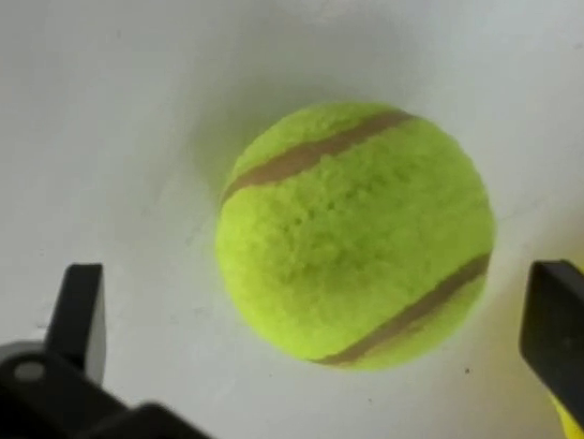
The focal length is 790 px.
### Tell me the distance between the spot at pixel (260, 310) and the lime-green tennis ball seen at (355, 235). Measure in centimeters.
3.0

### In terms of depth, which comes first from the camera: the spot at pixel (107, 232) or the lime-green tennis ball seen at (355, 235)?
lime-green tennis ball seen at (355, 235)

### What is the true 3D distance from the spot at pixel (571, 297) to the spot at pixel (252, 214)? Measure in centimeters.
6.7

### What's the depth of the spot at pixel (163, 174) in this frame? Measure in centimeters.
21.3

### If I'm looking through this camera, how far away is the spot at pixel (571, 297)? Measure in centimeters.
15.3

